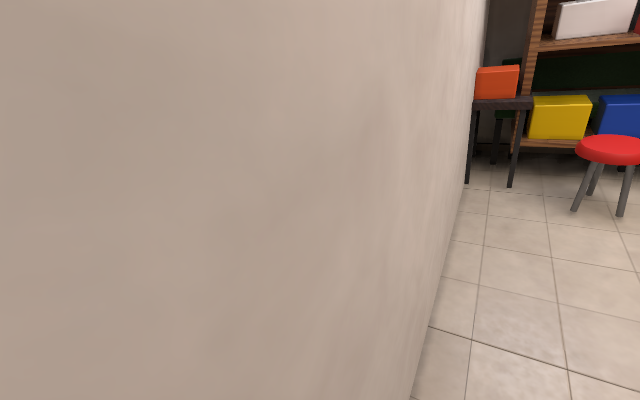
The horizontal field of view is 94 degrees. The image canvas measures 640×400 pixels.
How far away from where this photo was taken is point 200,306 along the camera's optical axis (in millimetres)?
238

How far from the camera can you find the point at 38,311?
5.85 inches

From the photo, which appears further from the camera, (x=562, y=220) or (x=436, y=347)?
(x=562, y=220)

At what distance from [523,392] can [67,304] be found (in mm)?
1759

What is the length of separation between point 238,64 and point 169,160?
9.9 cm

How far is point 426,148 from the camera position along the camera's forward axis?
3.231 feet

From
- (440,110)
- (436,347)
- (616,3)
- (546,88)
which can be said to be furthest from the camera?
(546,88)

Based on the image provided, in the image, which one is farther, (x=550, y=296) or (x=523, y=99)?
(x=523, y=99)

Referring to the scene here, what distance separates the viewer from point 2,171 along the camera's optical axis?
0.131m

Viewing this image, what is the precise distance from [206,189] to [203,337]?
122 mm

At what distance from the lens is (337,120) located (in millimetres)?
404

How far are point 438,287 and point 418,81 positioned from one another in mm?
1493

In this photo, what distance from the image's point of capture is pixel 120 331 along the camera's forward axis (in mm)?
185

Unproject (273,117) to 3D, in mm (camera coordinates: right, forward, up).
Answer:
(-45, 287, 79)

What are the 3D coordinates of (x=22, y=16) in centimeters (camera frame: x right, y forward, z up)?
(-13.0, 13.1, 8.0)

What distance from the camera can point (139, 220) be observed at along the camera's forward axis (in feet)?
0.613

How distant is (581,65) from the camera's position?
2.727 meters

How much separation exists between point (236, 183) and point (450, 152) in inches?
61.16

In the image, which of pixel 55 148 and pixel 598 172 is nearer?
pixel 55 148

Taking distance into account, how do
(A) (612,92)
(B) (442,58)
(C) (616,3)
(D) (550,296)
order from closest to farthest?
(B) (442,58) < (D) (550,296) < (C) (616,3) < (A) (612,92)

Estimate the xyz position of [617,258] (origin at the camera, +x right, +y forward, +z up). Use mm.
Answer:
(1858, 1869, -365)

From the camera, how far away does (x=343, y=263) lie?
1.594 ft

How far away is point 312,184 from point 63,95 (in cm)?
25.2
